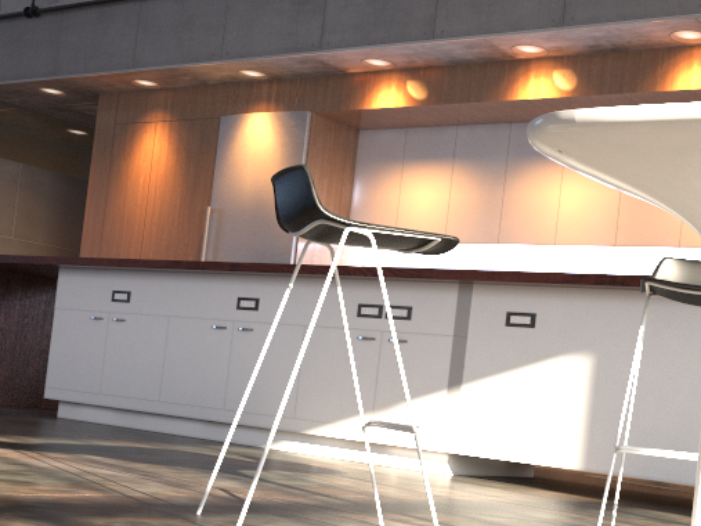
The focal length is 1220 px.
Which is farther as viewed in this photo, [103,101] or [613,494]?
[103,101]

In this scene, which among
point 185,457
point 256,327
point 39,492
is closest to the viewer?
point 39,492

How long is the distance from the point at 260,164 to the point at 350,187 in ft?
2.38

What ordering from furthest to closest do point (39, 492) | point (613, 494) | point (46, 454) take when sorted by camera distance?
point (613, 494), point (46, 454), point (39, 492)

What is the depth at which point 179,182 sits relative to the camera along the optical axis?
10.4 m

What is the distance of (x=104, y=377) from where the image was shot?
24.2 feet

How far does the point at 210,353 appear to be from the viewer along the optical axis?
6.83m

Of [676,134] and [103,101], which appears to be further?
[103,101]

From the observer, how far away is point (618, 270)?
8.51m

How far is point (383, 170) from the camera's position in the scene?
975 cm

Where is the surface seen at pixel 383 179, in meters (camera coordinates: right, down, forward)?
(0.27, -0.65, 9.74)

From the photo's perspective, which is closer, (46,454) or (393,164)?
(46,454)

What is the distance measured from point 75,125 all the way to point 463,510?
9566mm

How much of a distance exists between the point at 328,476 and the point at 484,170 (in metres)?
4.70

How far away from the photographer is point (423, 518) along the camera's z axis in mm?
3461

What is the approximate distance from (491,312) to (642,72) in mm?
2808

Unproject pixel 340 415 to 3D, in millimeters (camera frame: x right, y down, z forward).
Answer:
(-49, 767, 6159)

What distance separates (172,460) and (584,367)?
1.80 metres

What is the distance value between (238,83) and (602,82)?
3352 millimetres

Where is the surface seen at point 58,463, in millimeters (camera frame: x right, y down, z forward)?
(-961, 667, 4171)

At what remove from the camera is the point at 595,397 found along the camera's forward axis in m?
5.24

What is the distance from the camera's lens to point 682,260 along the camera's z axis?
3.48m

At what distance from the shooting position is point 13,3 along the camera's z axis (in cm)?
1248
